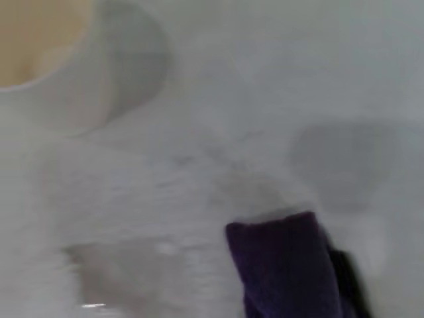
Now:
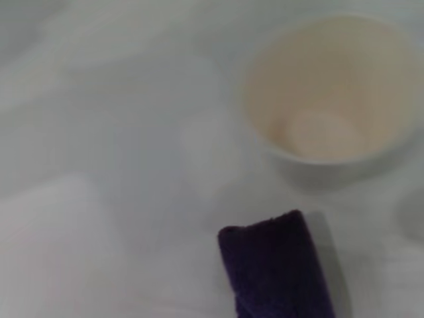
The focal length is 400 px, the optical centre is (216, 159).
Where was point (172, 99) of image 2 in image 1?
out of view
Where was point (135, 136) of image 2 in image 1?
out of view
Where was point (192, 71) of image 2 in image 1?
out of view
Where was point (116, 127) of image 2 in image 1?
out of view
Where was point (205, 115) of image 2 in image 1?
out of view
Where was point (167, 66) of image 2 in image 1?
out of view
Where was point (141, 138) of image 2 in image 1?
out of view
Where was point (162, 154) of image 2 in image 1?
out of view
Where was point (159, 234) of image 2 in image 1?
out of view
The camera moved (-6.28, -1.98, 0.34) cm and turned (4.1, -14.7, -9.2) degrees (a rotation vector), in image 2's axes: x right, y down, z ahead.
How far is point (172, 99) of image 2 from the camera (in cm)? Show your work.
In image 1: out of view, so can't triangulate
Estimated depth ≈ 29.7 cm
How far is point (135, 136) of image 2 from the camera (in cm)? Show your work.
In image 1: out of view, so can't triangulate
Estimated depth ≈ 29.0 cm
